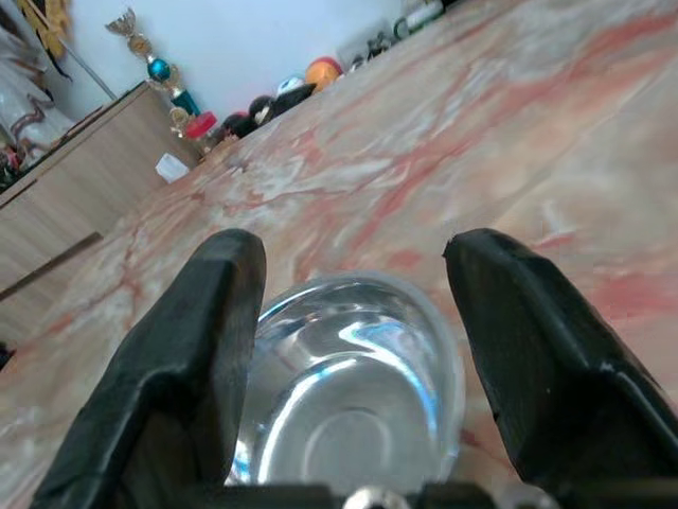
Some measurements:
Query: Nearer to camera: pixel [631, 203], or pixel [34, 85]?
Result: pixel [631, 203]
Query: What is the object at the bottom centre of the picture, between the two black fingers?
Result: It is a shiny, empty metal bowl.
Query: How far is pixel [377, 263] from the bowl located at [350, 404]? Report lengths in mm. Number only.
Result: 113
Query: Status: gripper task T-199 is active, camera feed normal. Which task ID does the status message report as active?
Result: Task T-199
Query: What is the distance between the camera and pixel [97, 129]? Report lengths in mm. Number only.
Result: 905
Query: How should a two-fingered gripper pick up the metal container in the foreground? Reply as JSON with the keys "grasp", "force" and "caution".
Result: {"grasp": "close the fingers on opposite sides of the rim", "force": "light to moderate", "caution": "the smooth metal may slip or dent if squeezed unevenly"}
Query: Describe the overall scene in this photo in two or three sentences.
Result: Two black gripper fingers reach in over a shiny metal bowl resting on a glossy surface with a pink, cream and red marbled pattern. In the tilted background, a trophy with gold and teal parts stands near a pale wall, with a wood-grain cabinet to the left. A cluster of small assorted items sits along the far edge of the surface.
